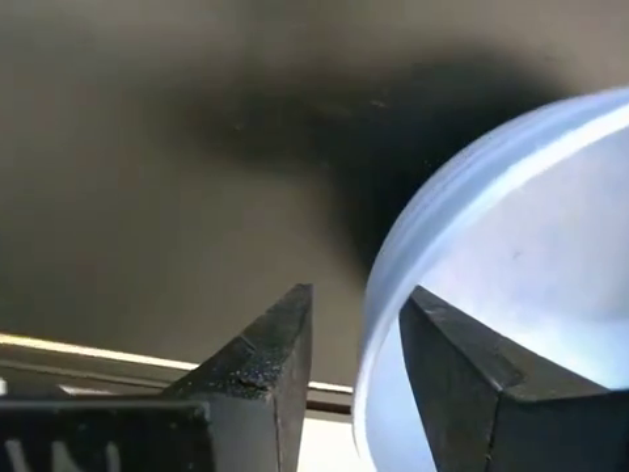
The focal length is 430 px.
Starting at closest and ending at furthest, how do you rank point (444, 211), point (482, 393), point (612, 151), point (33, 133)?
1. point (482, 393)
2. point (444, 211)
3. point (612, 151)
4. point (33, 133)

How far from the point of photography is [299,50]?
135 millimetres

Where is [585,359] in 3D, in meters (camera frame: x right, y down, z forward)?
(0.108, 0.049, 0.166)

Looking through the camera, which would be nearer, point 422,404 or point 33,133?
point 422,404

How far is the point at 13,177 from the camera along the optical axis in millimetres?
154

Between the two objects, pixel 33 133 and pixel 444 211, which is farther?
pixel 33 133

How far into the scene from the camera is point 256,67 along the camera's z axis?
137 mm

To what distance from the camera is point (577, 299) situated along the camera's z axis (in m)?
0.163

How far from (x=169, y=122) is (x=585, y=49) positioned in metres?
0.139

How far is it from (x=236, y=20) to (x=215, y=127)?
0.035m

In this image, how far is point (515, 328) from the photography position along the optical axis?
6.55 inches

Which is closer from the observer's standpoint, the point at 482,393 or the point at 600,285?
the point at 482,393

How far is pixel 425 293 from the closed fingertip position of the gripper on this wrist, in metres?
0.017

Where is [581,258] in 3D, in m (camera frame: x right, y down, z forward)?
(0.098, 0.008, 0.154)

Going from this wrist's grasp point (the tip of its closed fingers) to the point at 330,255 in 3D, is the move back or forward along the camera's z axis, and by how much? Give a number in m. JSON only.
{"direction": "forward", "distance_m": 0.062}

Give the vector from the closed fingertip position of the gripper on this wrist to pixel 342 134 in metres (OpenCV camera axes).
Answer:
(-0.004, -0.054, 0.039)

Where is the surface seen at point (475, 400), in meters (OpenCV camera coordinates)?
(0.026, 0.026, 0.068)

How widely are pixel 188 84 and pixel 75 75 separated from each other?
0.117ft

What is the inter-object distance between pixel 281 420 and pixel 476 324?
0.042 m

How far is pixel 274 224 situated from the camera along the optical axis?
0.539 ft

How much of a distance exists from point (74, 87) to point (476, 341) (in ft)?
0.466

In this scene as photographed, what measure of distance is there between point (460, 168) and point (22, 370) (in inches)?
8.25

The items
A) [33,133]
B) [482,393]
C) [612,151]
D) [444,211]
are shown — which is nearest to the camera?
[482,393]

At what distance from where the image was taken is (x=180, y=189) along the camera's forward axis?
0.157 meters

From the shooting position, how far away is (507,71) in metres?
0.139

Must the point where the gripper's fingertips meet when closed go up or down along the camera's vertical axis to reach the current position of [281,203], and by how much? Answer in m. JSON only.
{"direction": "up", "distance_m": 0.030}

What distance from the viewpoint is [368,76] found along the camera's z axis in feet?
0.457
